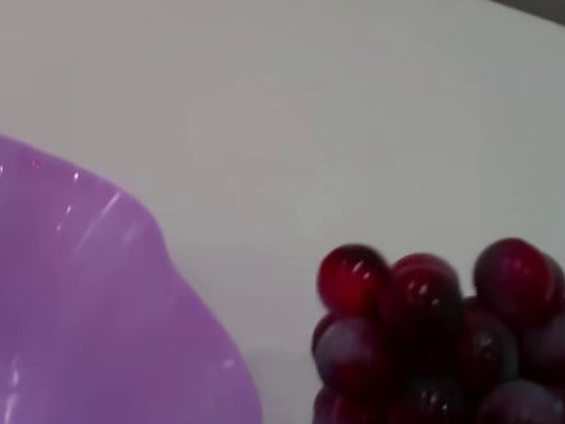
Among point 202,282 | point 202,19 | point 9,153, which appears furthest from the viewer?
point 202,19

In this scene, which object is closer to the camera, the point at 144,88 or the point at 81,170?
the point at 81,170

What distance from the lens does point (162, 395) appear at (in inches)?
7.94

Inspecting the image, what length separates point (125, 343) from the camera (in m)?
0.213

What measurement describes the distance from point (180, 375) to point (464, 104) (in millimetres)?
229

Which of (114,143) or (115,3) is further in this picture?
(115,3)

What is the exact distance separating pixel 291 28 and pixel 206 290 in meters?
0.191

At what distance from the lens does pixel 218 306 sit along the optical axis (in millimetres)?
261

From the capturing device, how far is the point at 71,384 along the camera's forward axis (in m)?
0.224

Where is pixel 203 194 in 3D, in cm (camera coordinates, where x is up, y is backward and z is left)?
(0.7, -30.2, 3.1)

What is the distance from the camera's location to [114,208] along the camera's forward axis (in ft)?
0.748

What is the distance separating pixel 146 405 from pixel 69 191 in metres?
0.068

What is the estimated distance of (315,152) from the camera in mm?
332

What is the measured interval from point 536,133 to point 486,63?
0.197ft

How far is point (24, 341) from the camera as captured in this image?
0.772 feet

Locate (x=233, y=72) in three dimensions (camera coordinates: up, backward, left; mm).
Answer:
(67, -370, 23)

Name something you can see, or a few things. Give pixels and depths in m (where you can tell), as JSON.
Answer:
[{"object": "white counter", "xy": [353, 91], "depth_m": 0.370}, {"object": "grape", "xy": [467, 382]}]

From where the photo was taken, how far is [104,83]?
1.151ft
